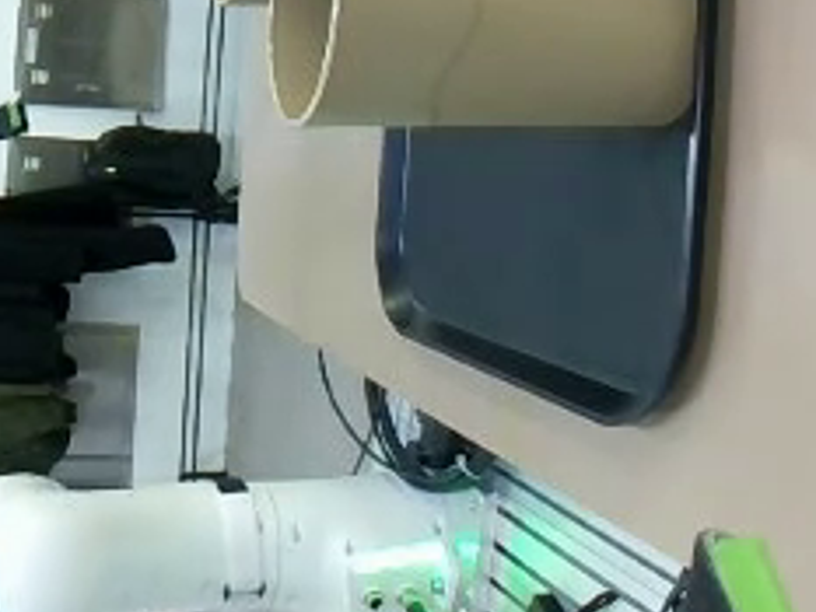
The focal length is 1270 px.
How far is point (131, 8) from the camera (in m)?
4.24
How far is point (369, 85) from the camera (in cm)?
43.9
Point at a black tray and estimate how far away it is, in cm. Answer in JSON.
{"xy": [537, 246], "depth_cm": 61.5}
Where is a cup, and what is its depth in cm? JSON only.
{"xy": [415, 19], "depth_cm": 43.2}
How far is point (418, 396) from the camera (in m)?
0.75
